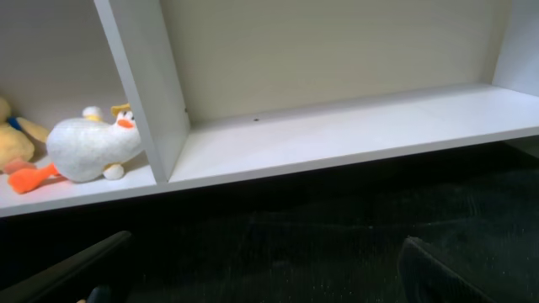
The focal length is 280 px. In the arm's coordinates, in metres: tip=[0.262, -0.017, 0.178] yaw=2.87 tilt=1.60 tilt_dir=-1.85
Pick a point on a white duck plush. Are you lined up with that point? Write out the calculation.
White duck plush: at (88, 147)
Spot straight below the gripper: below the picture
Gap right in the picture ≈ -0.204 m
Gap up in the picture ≈ 0.190 m
Picture right, in the arm's axes = (cos(yaw), sin(yaw)) = (cos(2.87), sin(2.87)) = (-0.963, 0.268)
Picture up, in the arm's axes = (-sin(yaw), cos(yaw)) = (-0.268, -0.963)
Move = gap right · picture right + gap up · picture up = -0.204 · (-0.963, 0.268) + 0.190 · (-0.268, -0.963) = (0.146, -0.238) m
New position = tip + move = (0.262, -0.017) + (0.146, -0.238) = (0.408, -0.255) m
Length of the move = √(0.146² + (-0.238)²) = 0.279 m
Lined up (within 0.02 m)? 0.279 ≥ 0.02, so no
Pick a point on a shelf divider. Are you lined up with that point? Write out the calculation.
Shelf divider: at (144, 84)
Spot straight below the gripper: below the picture
Gap right in the picture ≈ -0.124 m
Gap up in the picture ≈ 0.200 m
Picture right, in the arm's axes = (cos(yaw), sin(yaw)) = (cos(2.87), sin(2.87)) = (-0.963, 0.268)
Picture up, in the arm's axes = (-sin(yaw), cos(yaw)) = (-0.268, -0.963)
Move = gap right · picture right + gap up · picture up = -0.124 · (-0.963, 0.268) + 0.200 · (-0.268, -0.963) = (0.066, -0.226) m
New position = tip + move = (0.262, -0.017) + (0.066, -0.226) = (0.328, -0.243) m
Length of the move = √(0.066² + (-0.226)²) = 0.235 m
Lined up (within 0.02 m)? 0.235 ≥ 0.02, so no
